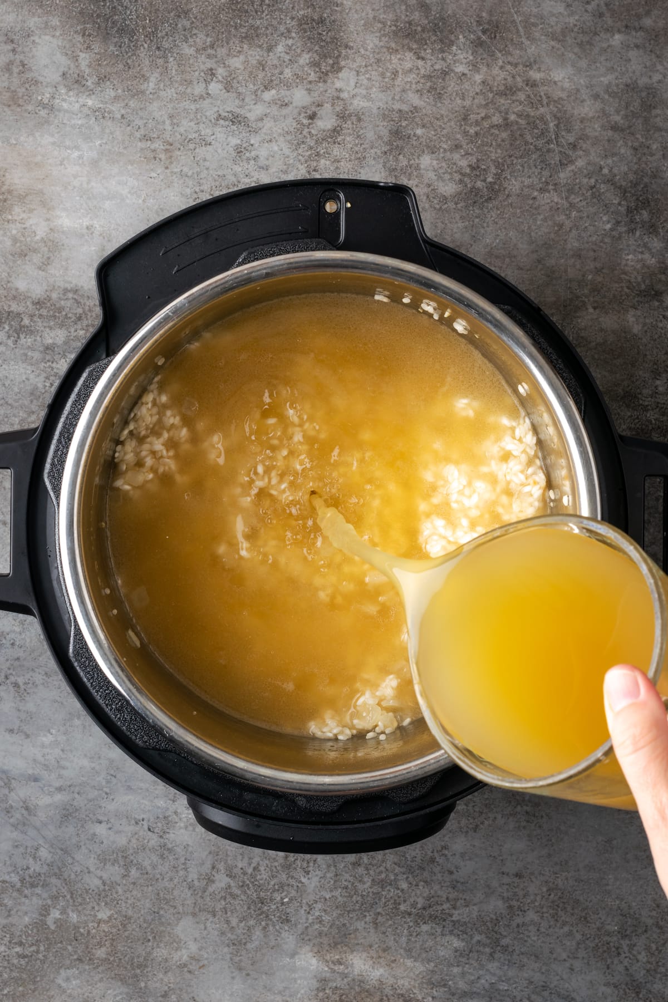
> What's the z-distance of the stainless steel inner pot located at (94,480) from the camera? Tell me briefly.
That's 50.2 centimeters.
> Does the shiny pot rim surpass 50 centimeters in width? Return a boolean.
False
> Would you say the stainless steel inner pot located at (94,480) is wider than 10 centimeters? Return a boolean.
True
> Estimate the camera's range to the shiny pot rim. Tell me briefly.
Roughly 48.1 centimeters.
